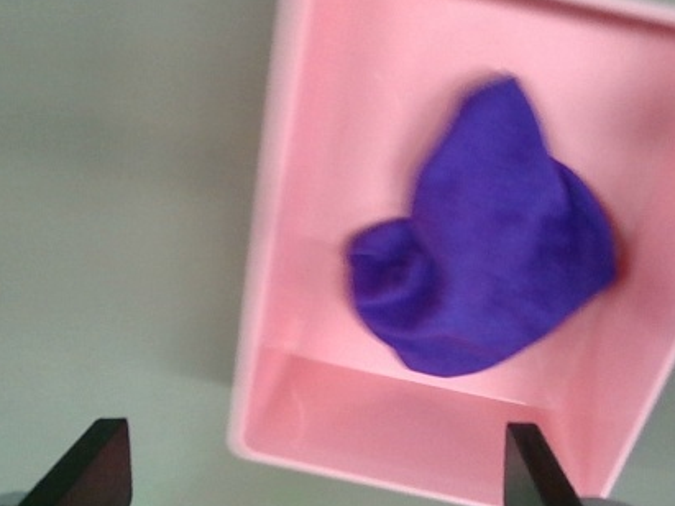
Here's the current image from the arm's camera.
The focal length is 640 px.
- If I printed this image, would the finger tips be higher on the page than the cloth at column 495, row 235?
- No.
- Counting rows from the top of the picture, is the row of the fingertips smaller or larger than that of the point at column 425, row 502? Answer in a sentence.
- The row number is smaller for the fingertips.
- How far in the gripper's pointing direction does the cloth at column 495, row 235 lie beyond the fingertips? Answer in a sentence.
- To be level with the cloth at column 495, row 235, the gripper must still advance 25.7 cm.
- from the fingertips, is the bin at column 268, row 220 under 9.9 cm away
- No
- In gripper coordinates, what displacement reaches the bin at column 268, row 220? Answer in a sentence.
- The hand-frame displacement from the fingertips to the bin at column 268, row 220 is 4.2 cm to the left, 2.9 cm up and 19.3 cm forward.
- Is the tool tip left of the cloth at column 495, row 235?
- Yes
